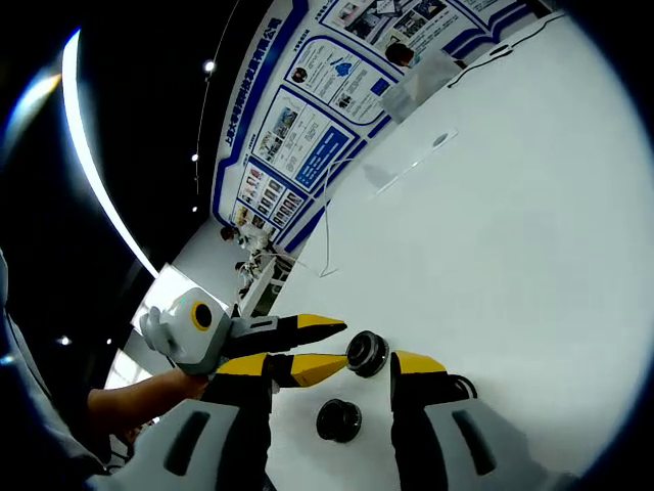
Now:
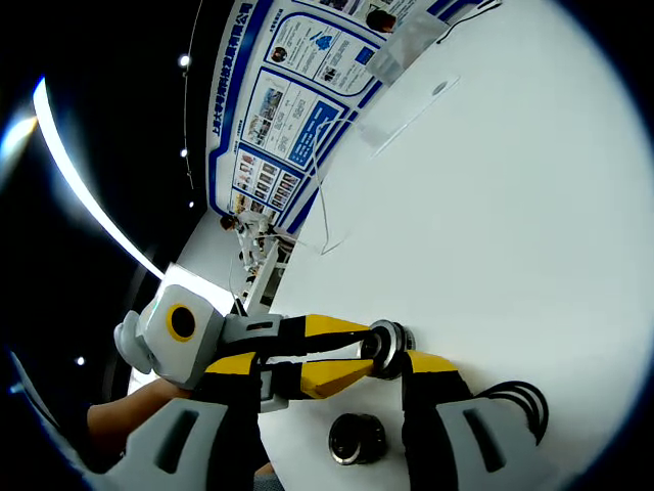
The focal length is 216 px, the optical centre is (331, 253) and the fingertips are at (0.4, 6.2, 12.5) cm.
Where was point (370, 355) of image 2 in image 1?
[353, 355]
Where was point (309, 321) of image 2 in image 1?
[300, 319]
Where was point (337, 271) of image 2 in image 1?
[333, 292]
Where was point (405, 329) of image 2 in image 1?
[383, 340]
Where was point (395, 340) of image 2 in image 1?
[374, 347]
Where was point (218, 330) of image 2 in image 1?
[227, 327]
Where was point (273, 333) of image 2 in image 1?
[272, 328]
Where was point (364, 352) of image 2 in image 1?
[349, 352]
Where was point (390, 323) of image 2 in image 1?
[373, 334]
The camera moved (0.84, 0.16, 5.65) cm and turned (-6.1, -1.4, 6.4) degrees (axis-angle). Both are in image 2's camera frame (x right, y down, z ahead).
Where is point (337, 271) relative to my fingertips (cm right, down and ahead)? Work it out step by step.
Same point in image 1: (333, 292)
Lens distortion: small
Corrected for the turn = (333, 292) rotated by (6.1, 1.4, -6.4) degrees = (341, 268)
Disparity in x = 341 − 337 = 4 px, too small to triangulate
Estimated depth ≈ 31.6 cm
Right of the camera = (x − centre x) × depth / focal length = (337 − 331) × 31.6 / 216 = 0.9 cm
Down from the camera = (y − centre y) × depth / focal length = (271 − 253) × 31.6 / 216 = 2.6 cm
From the fingertips = (right, down, depth) − fingertips = (0.9, 2.6, 31.6) − (0.4, 6.2, 12.5) = (0.5, -3.6, 19.1) cm
Between the fingers? no
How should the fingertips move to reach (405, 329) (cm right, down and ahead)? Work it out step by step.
Same point in image 1: (383, 340)
Lens distortion: small
Corrected for the turn = (383, 340) rotated by (6.1, 1.4, -6.4) degrees = (395, 308)
Disparity in y = 308 − 329 = -21 px
Pixels from centre = 308 − 253 = 55 px
Depth = (focal length × move down − pixels from centre × move ahead) / disparity = (216 × 0.16 − 55 × 5.65) / (-21) = (34.56 − 310.75) / (-21) = -276.19 / (-21) = 13.2 cm
Right of the camera ≈ 4.9 cm
Down from the camera ≈ 5.0 cm
From the fingertips = (right, down, depth) − fingertips = (4.9, 5.0, 13.2) − (0.4, 6.2, 12.5) = (4.5, -1.2, 0.7) cm
Between the fingers? maybe
